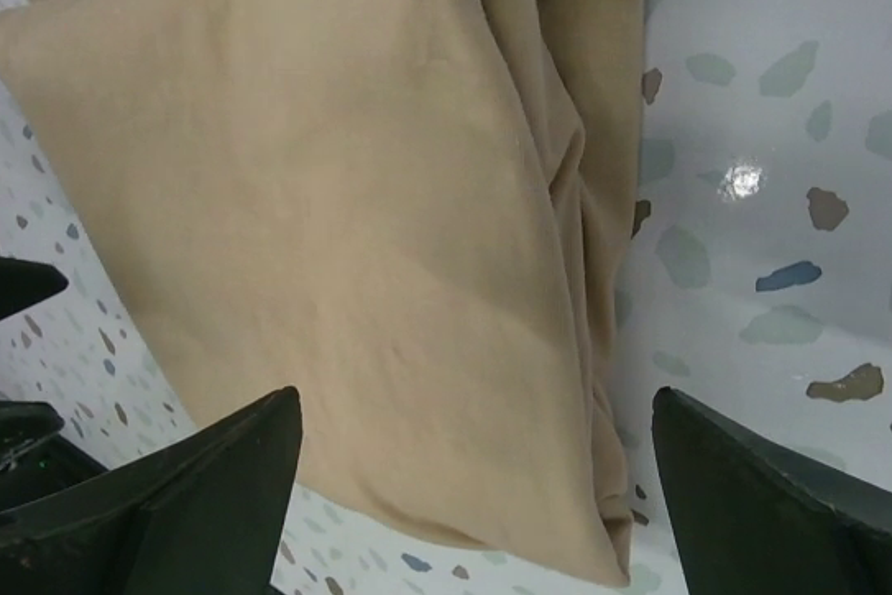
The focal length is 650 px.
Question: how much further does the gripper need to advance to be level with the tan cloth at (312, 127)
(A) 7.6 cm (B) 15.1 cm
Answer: A

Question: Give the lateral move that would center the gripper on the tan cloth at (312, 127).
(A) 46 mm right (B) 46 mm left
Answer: B

